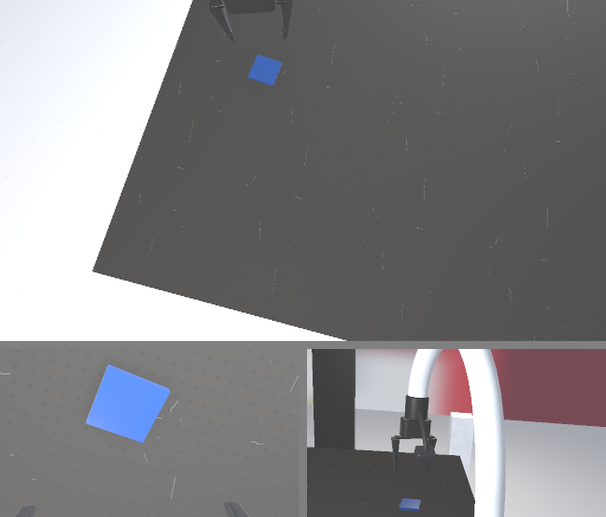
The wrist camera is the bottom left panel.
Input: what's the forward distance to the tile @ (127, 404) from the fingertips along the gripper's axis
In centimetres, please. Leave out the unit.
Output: 11.1
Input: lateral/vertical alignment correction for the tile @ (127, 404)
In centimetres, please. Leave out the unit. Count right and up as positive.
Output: (-0.2, 0.4)
